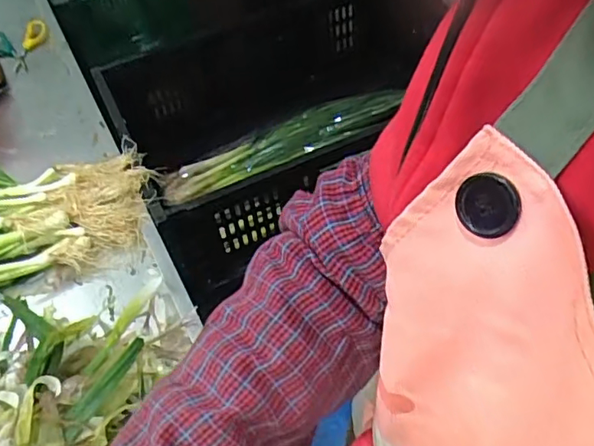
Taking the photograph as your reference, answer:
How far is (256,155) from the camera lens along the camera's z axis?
885 mm

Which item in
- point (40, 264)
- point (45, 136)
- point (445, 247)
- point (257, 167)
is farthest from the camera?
point (257, 167)

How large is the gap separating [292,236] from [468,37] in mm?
182

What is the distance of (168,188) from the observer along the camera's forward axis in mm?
824

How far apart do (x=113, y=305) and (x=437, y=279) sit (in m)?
0.48

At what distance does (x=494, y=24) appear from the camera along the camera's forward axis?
19.1 cm

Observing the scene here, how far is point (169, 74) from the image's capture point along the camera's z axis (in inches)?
33.26

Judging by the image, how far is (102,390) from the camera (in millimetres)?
499

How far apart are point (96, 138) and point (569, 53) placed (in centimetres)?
67.7

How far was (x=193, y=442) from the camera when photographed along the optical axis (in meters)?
0.29

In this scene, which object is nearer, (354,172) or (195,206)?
(354,172)

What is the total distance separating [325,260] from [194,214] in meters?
0.38

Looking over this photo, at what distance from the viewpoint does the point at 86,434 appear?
1.557 feet

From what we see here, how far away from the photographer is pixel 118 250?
0.67 meters

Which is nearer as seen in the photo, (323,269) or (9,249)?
(323,269)

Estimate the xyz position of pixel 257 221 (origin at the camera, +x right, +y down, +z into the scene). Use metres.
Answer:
(-0.053, -0.002, 0.753)

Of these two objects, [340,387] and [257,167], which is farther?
[257,167]

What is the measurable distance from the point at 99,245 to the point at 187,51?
12.29 inches

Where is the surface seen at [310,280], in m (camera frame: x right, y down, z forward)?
(0.008, 0.035, 0.338)

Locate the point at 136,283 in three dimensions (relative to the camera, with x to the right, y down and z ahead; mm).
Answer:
(-185, 70, 646)

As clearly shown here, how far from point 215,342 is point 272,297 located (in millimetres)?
42

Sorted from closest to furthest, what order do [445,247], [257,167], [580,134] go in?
1. [580,134]
2. [445,247]
3. [257,167]

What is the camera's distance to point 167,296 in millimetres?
648
